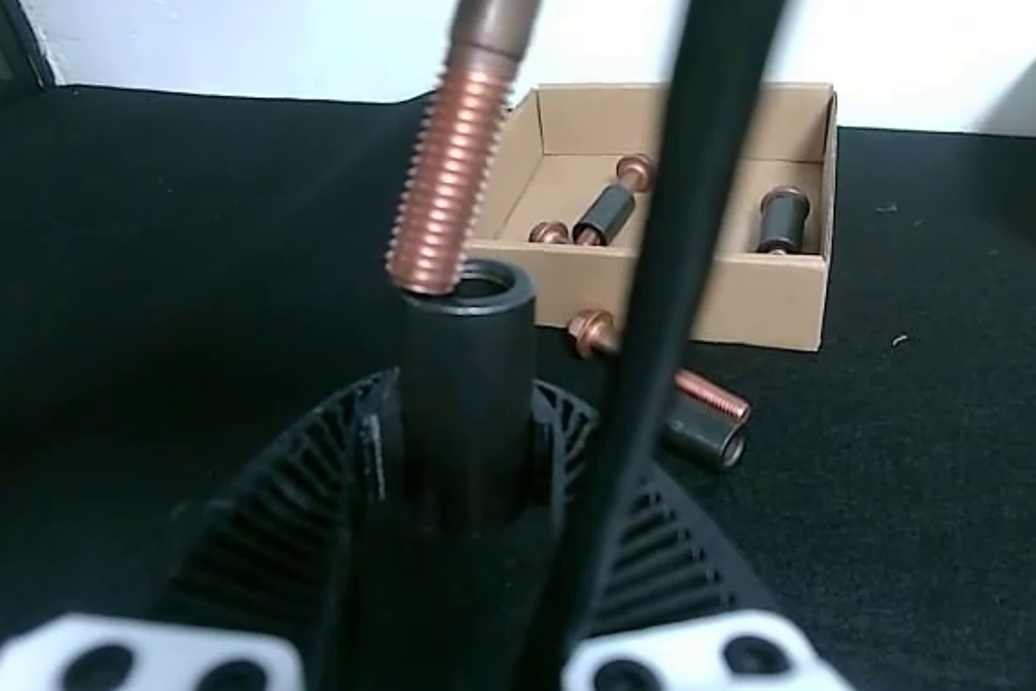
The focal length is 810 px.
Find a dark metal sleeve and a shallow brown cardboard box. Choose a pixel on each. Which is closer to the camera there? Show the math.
Dark metal sleeve: pixel (469, 350), depth ≈ 10.6 cm
Shallow brown cardboard box: pixel (568, 132), depth ≈ 42.4 cm
Depths: 10.6 < 42.4
Closer to the camera: dark metal sleeve
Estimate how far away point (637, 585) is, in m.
0.09
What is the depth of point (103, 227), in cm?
45.5
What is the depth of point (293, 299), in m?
0.37
